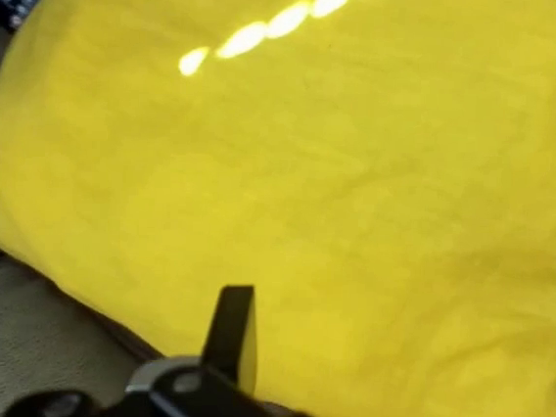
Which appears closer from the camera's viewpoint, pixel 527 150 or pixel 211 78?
pixel 527 150

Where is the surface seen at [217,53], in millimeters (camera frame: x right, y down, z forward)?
(-31, -81, 378)

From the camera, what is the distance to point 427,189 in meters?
0.34

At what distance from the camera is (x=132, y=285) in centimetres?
40.8

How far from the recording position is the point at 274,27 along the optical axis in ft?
1.20

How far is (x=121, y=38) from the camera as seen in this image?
40.1 cm

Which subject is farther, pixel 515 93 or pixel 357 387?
pixel 357 387

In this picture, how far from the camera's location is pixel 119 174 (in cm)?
39.9

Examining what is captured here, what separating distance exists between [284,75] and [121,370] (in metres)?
0.24

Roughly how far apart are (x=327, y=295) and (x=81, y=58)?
0.629ft

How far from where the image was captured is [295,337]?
376 mm

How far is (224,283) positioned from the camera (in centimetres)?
38.0

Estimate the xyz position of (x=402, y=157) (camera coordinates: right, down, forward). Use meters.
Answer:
(0.059, -0.024, 0.337)

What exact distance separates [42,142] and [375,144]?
0.649ft

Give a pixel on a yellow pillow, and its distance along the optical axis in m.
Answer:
[369,152], 0.343 m

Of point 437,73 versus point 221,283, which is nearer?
point 437,73

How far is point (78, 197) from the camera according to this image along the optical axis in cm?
41.2

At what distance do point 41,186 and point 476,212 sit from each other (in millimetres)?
247
